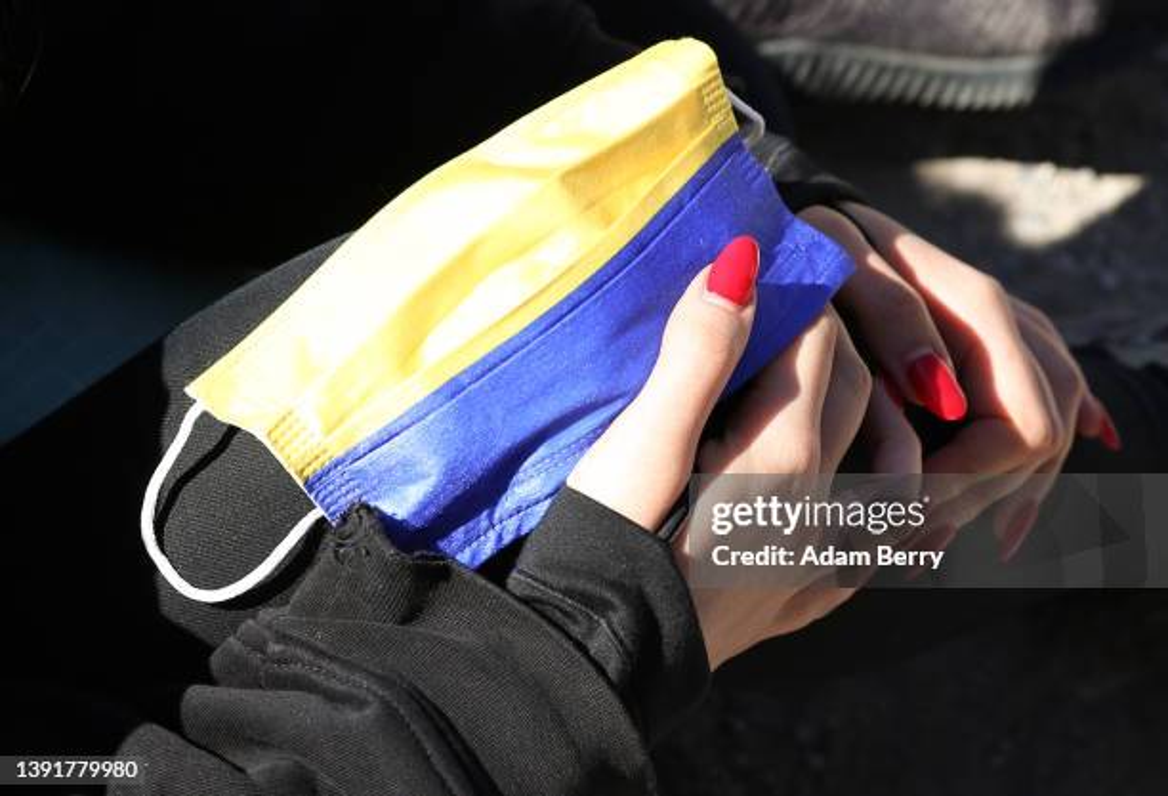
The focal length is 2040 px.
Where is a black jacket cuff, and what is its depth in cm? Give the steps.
Location: (617, 606)
Endpoints: (548, 510), (689, 707)
Size in the image = sqrt((689 - 548)**2 + (707 - 510)**2) = 242 px
Physical size ~ 6.6 cm
Depth = focal length * physical size / size in the image = 2040 * 6.6 / 242 = 55.6 cm
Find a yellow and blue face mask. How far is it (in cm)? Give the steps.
Location: (508, 310)
Endpoints: (153, 556), (743, 149)
Size in the image = sqrt((743 - 153)**2 + (556 - 149)**2) = 717 px
Physical size ~ 19.9 cm
Depth = focal length * physical size / size in the image = 2040 * 19.9 / 717 = 56.6 cm
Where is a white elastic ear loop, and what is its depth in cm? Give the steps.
Location: (165, 560)
Endpoints: (155, 468), (258, 585)
Size in the image = sqrt((258 - 155)**2 + (585 - 468)**2) = 156 px
Physical size ~ 4.4 cm
Depth = focal length * physical size / size in the image = 2040 * 4.4 / 156 = 57.5 cm
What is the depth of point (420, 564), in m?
0.548
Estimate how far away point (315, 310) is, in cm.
56.5
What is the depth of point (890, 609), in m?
0.737
